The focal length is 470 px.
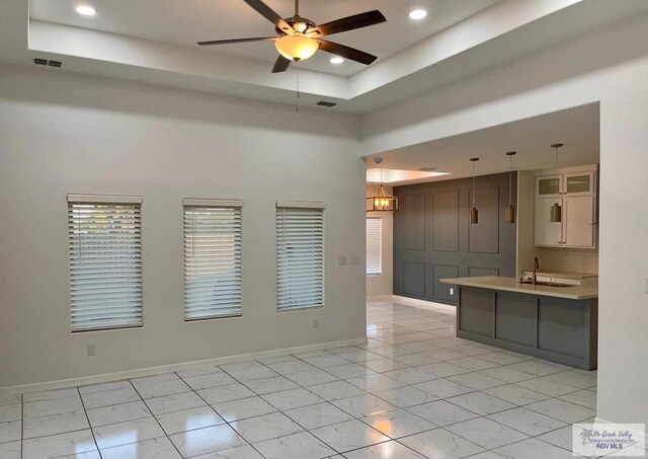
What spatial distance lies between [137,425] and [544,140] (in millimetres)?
4901

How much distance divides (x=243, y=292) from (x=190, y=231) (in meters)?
0.97

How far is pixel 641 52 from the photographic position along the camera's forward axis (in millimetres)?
3338

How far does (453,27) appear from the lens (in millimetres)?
4215

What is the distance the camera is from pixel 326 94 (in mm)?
5609

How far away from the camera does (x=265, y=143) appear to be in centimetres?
586

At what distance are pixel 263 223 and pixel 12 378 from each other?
300cm

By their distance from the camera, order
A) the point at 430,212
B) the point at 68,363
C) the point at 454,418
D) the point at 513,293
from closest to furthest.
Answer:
the point at 454,418
the point at 68,363
the point at 513,293
the point at 430,212

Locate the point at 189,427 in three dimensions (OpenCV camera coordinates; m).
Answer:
(-1.07, 1.57, 3.75)

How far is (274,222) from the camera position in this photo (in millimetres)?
5922

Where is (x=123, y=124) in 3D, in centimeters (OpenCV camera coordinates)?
(-214, -112, 503)

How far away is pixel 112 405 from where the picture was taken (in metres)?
4.24

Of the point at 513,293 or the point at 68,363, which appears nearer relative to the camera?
the point at 68,363

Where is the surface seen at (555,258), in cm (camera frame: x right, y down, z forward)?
(406, 52, 827)

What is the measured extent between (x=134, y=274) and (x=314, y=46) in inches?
127

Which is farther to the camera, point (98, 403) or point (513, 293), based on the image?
point (513, 293)

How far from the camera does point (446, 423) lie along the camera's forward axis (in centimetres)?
382

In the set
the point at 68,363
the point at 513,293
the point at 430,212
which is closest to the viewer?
the point at 68,363

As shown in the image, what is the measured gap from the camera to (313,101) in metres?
5.87

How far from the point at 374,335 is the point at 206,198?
3.31 meters

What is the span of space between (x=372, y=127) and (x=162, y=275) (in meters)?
3.28

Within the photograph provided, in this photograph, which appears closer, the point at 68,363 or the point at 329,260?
the point at 68,363

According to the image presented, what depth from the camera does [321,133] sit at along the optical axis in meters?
6.27
